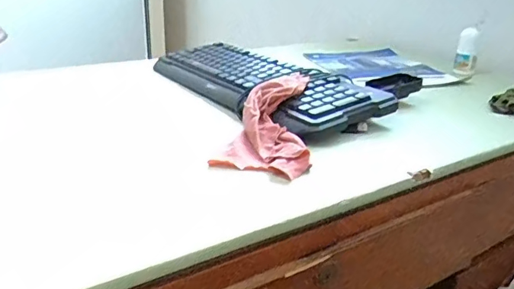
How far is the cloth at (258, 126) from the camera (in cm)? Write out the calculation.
Edges: (292, 74), (291, 180)
Actual size: about 12.7 cm
Apparent size = sqrt((292 - 291)^2 + (180 - 74)^2) = 106 px
Focal length: about 470 px
Distance = focal length * actual size / apparent size = 470 * 12.7 / 106 = 56.3 cm
